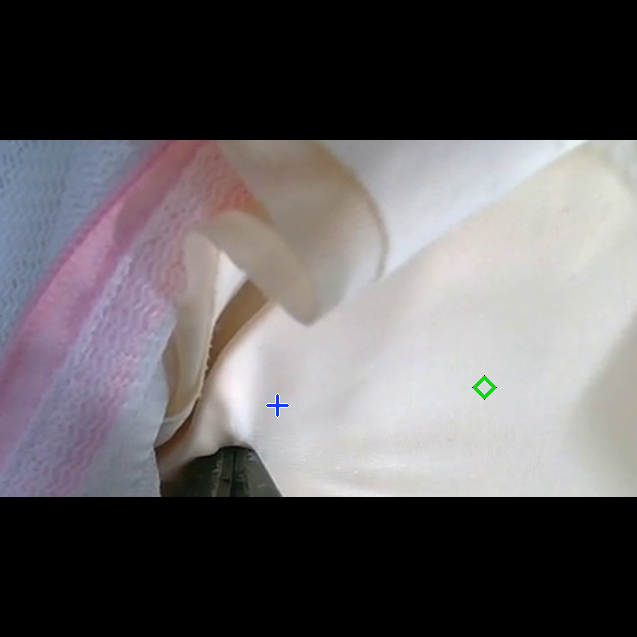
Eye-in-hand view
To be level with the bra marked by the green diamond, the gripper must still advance one centimetre.
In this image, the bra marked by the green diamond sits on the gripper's right.
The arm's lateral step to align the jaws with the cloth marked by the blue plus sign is one centimetre to the right.
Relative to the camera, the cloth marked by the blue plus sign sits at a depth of thirteen centimetres.
